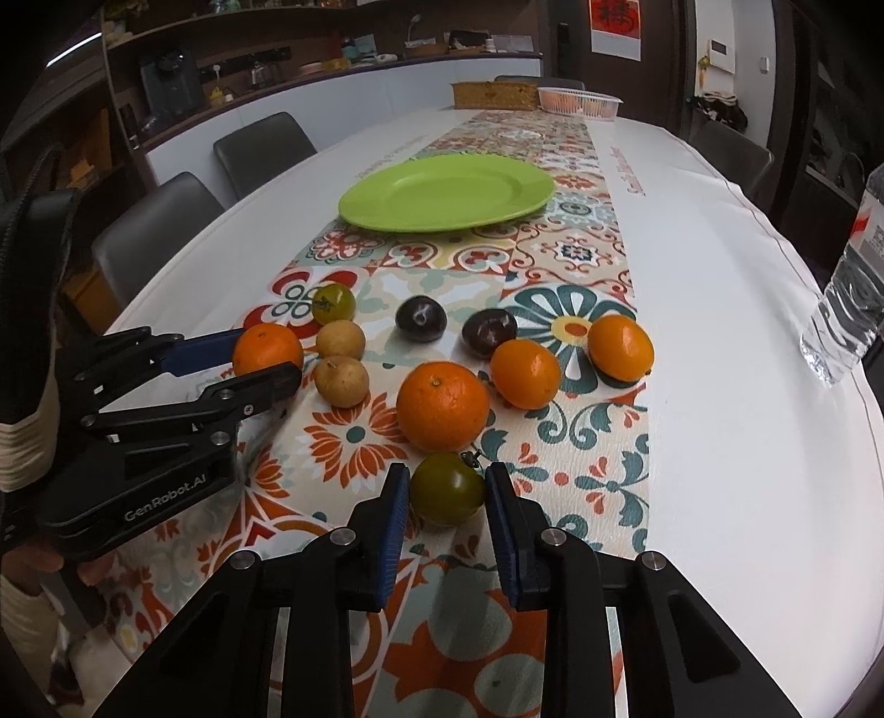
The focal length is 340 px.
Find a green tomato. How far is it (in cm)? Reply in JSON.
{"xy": [446, 492], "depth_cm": 11.0}
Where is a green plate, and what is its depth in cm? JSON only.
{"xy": [443, 193], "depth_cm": 32.1}
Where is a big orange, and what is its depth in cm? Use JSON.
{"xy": [265, 345], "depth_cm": 15.2}
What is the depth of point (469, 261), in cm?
24.0
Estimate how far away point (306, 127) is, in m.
1.03
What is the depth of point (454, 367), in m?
0.14
